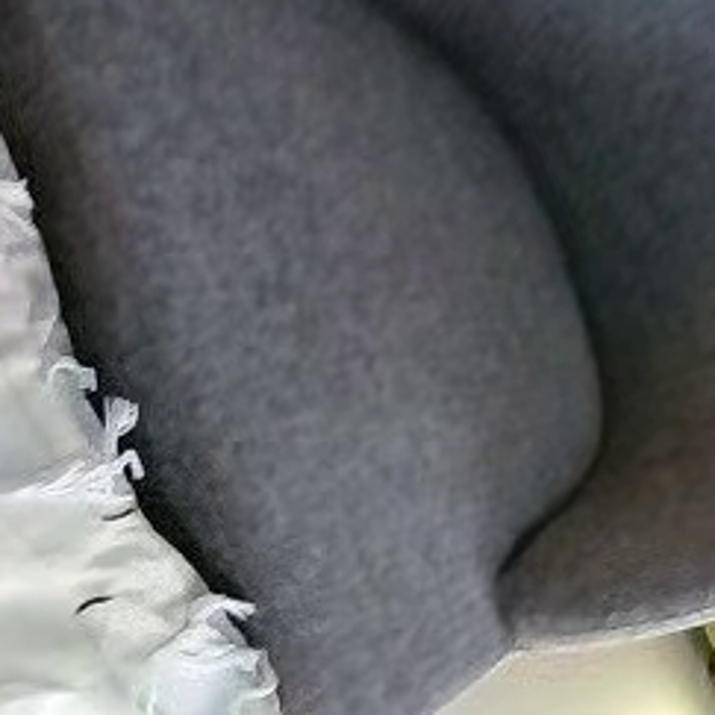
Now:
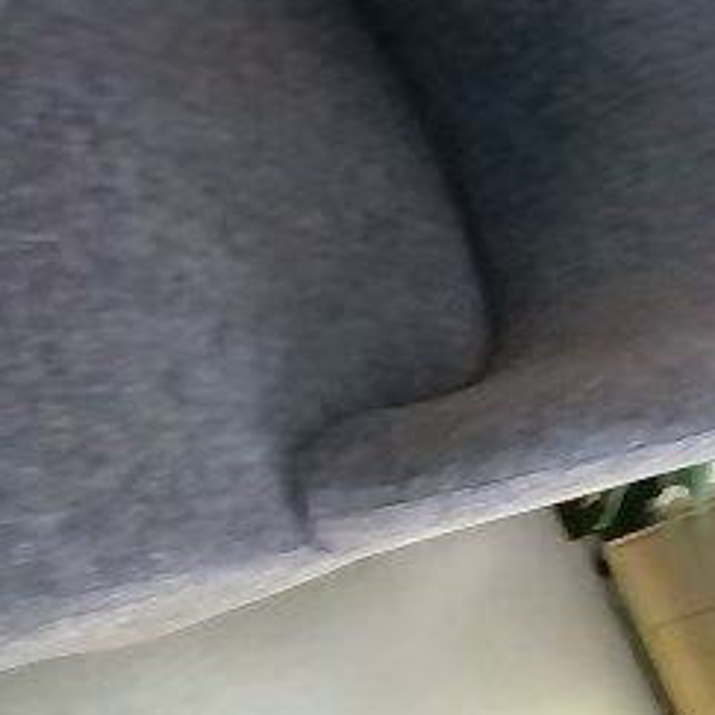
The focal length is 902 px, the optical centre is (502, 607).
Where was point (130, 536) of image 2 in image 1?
[419, 688]
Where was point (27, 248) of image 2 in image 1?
[340, 476]
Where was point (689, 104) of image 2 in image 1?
out of view
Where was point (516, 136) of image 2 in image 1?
[628, 221]
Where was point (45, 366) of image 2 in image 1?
[360, 568]
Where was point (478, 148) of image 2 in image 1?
[592, 230]
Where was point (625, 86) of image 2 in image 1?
out of view
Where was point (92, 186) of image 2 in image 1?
[368, 404]
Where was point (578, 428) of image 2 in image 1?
out of view
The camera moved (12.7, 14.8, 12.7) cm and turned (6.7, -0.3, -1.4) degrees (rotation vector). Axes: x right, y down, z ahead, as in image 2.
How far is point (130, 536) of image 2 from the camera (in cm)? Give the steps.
Match in image 1: (419, 688)
Lens distortion: small
With the camera's turn undone = (419, 688) rotated by (-6.7, 0.3, 1.4) degrees = (419, 794)
Parallax in x = 419 − 130 = 289 px
Pixels from centre = 419 − 502 = -83 px
Depth = (focal length × move right − pixels from centre × move ahead) / parallax = (902 × 12.7 − (-83) × 12.7) / 289 = (11455.4 − (-1054.1)) / 289 = 12509.5 / 289 = 43.3 cm
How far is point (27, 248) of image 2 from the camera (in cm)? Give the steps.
Match in image 1: (340, 476)
Lens distortion: small
With the camera's turn undone = (340, 476) rotated by (-6.7, 0.3, 1.4) degrees = (348, 579)
Parallax in y = 579 − 248 = 331 px
Pixels from centre = 579 − 607 = -28 px
Depth = (focal length × move down − pixels from centre × move ahead) / parallax = (902 × 14.8 − (-28) × 12.7) / 331 = (13349.6 − (-355.6)) / 331 = 13705.2 / 331 = 41.4 cm
